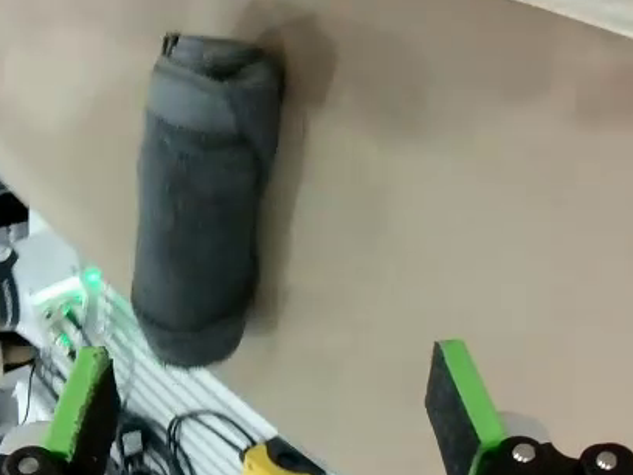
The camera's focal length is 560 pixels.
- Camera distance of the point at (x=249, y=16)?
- It's 0.331 metres away.
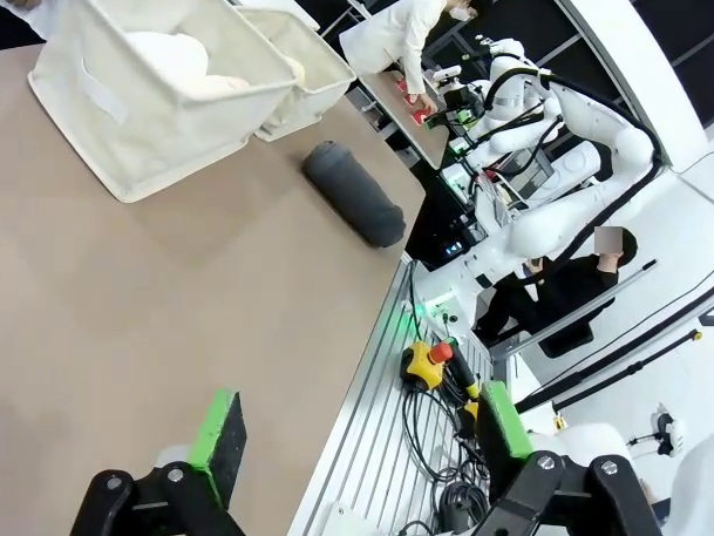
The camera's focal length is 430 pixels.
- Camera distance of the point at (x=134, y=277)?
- It's 0.349 metres away.
